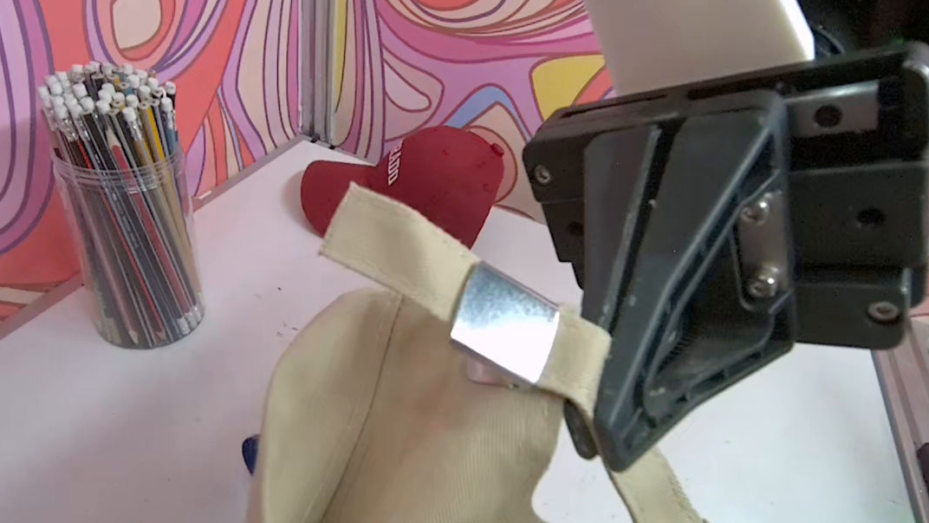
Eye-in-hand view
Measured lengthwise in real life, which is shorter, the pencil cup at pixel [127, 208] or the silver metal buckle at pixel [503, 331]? the silver metal buckle
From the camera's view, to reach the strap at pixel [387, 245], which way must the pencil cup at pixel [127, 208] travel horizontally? right
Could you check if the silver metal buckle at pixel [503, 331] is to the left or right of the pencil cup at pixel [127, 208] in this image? right
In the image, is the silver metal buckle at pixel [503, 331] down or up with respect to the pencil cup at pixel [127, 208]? down
